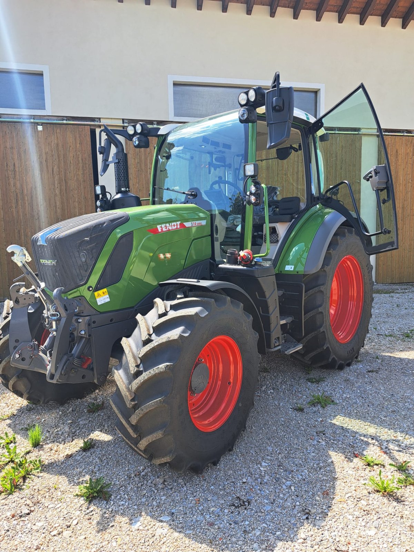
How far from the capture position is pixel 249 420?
2.98 metres

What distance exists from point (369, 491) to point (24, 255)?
2448 millimetres

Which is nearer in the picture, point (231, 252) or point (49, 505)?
point (49, 505)

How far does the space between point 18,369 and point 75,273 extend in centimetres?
98

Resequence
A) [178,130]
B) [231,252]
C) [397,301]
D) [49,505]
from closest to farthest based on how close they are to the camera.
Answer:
[49,505], [231,252], [178,130], [397,301]

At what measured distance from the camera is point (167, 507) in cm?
212

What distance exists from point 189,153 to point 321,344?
199cm

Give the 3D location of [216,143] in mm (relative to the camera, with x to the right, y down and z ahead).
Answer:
(78, -1052, 3256)

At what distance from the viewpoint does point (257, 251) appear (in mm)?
3467

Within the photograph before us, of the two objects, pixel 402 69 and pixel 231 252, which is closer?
pixel 231 252

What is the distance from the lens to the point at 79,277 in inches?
100

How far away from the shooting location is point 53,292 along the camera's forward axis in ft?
8.68

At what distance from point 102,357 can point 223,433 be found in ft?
2.87

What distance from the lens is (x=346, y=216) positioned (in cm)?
395

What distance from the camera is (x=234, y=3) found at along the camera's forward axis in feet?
24.8

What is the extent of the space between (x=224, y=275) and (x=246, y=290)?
0.20 meters

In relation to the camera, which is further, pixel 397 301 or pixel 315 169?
pixel 397 301

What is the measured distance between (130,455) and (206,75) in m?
6.94

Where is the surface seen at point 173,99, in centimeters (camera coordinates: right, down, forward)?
(-62, -323, 750)

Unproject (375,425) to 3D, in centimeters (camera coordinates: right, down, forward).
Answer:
(120, 106, 290)

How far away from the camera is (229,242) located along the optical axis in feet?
10.7

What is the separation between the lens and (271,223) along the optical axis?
3793 millimetres

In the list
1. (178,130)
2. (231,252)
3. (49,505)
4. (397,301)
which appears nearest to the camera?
(49,505)
